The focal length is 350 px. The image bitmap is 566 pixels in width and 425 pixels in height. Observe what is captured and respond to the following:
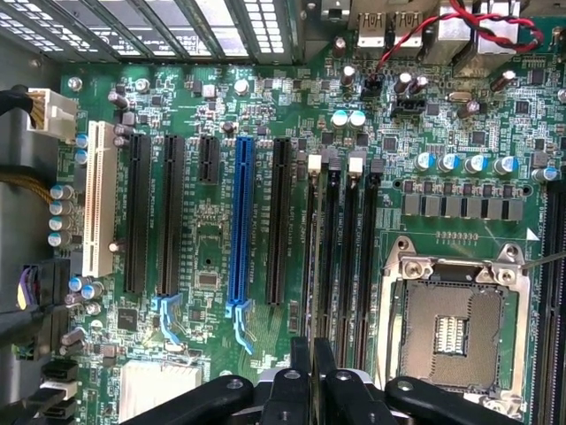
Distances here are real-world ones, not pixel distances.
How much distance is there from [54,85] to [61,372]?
17.0cm

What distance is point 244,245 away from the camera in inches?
7.52

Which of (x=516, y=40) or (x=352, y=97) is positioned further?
(x=352, y=97)

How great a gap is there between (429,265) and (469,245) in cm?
2.4

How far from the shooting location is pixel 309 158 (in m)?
0.177

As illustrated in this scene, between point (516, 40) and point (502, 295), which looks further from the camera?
point (502, 295)

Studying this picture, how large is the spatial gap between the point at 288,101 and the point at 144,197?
0.322 feet

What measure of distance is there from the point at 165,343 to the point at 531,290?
203mm

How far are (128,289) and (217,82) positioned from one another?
127mm

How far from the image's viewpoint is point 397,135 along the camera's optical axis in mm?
188

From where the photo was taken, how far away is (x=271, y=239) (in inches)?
7.53

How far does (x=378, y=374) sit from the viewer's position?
0.621 feet

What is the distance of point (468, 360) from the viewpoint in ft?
0.606

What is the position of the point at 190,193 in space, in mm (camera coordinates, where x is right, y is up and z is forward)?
(-53, 13, 200)

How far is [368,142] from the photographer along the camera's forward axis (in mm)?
190

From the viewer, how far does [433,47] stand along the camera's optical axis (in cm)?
16.7

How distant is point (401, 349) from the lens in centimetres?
18.8

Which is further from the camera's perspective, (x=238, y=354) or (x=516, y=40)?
(x=238, y=354)

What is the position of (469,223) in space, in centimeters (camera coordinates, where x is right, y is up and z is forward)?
(10.0, -0.4, 18.5)

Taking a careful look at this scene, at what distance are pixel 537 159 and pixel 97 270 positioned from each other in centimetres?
24.2

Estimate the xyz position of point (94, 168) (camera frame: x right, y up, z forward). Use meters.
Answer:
(-0.103, 0.026, 0.189)
